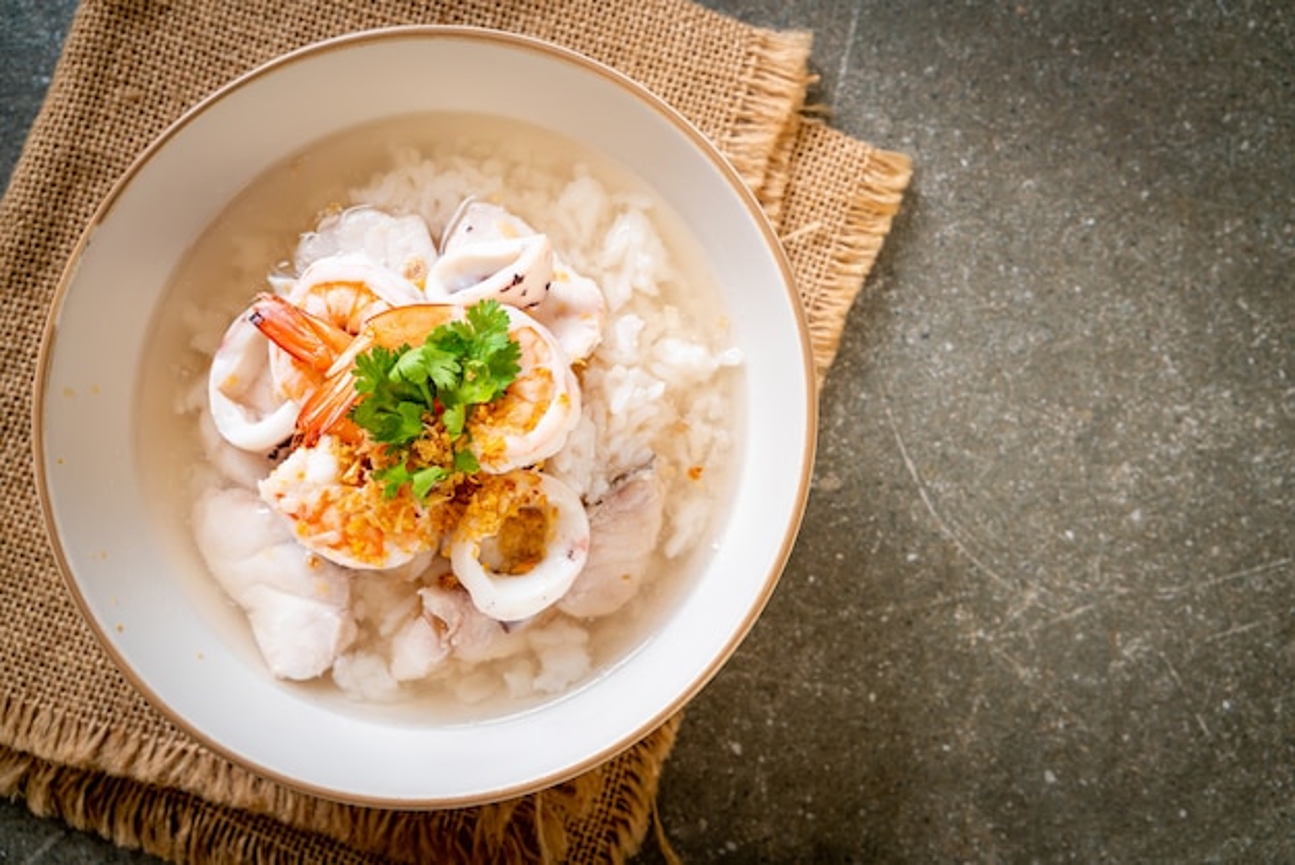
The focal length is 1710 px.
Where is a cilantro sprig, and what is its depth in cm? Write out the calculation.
Pixel: (435, 394)
Edge pixels: (375, 476), (501, 307)
Size in the image = sqrt((501 - 375)^2 + (476 - 307)^2) = 211 px
Physical size: about 4.6 cm
Distance = focal length * physical size / size in the image = 1710 * 4.6 / 211 = 37.3 cm
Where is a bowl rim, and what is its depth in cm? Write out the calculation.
Pixel: (348, 44)
Edge pixels: (63, 565), (770, 230)
Size in the image = sqrt((770 - 63)^2 + (565 - 230)^2) = 782 px
Physical size: about 18.0 cm
Distance = focal length * physical size / size in the image = 1710 * 18.0 / 782 = 39.4 cm
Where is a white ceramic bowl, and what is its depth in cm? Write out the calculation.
Pixel: (135, 537)
Edge pixels: (135, 685), (694, 133)
Size in the image = sqrt((694 - 135)^2 + (685 - 133)^2) = 786 px
Physical size: about 18.5 cm
Distance = focal length * physical size / size in the image = 1710 * 18.5 / 786 = 40.2 cm
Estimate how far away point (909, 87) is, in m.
0.461
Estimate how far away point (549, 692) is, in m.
0.414
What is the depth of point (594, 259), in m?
0.419
